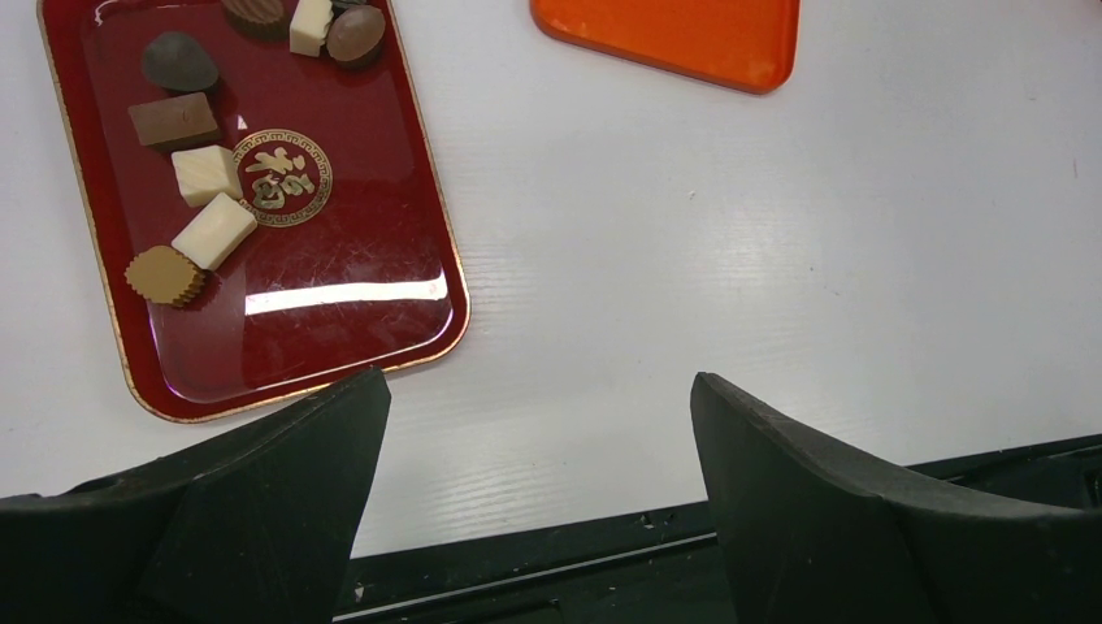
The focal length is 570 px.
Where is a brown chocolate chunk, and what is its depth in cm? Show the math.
Position in the image: (173, 122)
Edges: (170, 99), (180, 149)
Size in the image = √((180 − 170)² + (149 − 99)²) = 51 px
Actual size ≈ 2.5 cm
Distance from the camera = focal length × actual size ÷ size in the image = 570 × 2.5 ÷ 51 = 27.9 cm
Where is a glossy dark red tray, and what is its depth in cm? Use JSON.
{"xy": [334, 298], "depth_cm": 30.8}
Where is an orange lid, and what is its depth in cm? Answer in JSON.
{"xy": [721, 42], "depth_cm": 38.1}
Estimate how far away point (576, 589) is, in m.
0.326
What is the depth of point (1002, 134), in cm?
43.8
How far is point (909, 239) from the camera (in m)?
0.406
